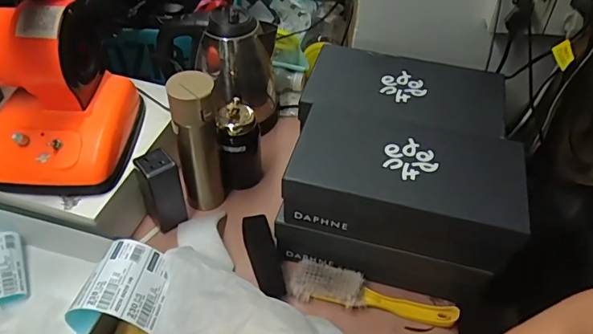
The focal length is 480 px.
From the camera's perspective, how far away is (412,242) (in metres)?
0.615

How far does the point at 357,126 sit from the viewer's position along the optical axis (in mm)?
657

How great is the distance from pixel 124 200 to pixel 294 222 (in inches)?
11.56

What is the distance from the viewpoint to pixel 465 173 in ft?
2.005

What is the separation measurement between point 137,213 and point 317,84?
0.358 metres

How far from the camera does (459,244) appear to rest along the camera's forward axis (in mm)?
593

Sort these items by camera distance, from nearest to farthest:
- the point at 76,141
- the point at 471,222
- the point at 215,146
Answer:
the point at 471,222
the point at 76,141
the point at 215,146

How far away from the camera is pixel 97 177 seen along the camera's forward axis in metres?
0.655

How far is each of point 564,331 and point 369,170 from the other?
11.28 inches

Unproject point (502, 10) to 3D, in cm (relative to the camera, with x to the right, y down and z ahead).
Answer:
(32.7, -24.8, 75.3)

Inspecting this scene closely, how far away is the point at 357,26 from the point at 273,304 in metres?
0.487

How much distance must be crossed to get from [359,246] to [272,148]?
13.06 inches

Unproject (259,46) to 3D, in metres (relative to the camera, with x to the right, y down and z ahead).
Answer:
(-0.062, -0.205, 0.806)

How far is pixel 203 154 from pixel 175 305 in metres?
0.235

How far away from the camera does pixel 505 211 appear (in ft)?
1.842

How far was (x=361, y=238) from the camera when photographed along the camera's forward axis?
639mm

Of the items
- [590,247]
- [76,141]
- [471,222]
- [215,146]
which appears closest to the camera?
[471,222]

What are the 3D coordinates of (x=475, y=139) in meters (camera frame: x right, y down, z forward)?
(0.244, -0.038, 0.650)

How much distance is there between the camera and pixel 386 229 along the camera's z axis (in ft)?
2.002

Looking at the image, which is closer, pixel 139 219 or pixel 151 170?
pixel 151 170

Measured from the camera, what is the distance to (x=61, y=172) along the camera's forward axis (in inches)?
25.19

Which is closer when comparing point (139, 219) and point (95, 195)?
point (95, 195)

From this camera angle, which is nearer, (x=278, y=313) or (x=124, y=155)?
(x=278, y=313)
